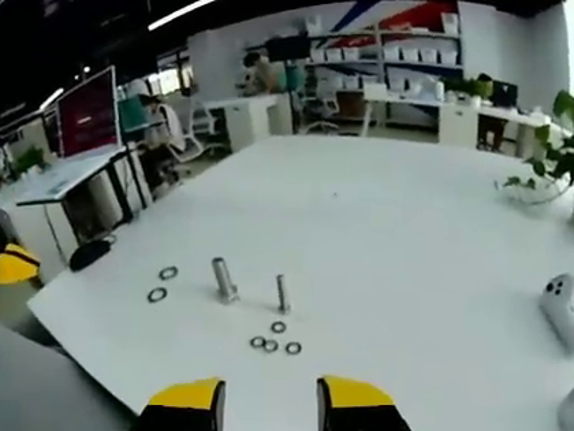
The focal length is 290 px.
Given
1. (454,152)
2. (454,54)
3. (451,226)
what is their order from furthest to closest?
(454,54) → (454,152) → (451,226)

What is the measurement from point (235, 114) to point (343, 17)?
3484mm

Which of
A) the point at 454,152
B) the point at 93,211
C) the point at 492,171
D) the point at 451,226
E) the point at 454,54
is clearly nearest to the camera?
the point at 451,226

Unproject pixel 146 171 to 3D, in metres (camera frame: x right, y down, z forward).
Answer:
(-1.287, -0.439, 2.456)

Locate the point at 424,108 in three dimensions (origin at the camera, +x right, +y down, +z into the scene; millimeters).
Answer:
(2366, -1875, 4342)

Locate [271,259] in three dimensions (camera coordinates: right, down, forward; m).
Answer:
(-0.026, 0.072, 0.476)

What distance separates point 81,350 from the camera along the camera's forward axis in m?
0.313

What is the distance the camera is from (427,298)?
1.165 feet

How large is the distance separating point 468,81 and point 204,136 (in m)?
3.635

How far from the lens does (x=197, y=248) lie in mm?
532

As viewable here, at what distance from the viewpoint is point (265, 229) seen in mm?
564

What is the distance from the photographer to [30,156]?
2268mm

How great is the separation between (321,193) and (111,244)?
1.704 ft

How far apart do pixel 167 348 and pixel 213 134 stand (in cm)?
401.6

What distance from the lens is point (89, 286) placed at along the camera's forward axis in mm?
456

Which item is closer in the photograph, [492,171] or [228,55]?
[492,171]

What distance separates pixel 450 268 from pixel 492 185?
0.452 m

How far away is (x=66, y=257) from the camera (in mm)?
1701

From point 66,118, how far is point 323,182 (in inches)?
34.44

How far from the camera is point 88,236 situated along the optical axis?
1.860m

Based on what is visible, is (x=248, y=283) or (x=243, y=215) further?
(x=243, y=215)

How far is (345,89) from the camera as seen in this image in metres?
5.067
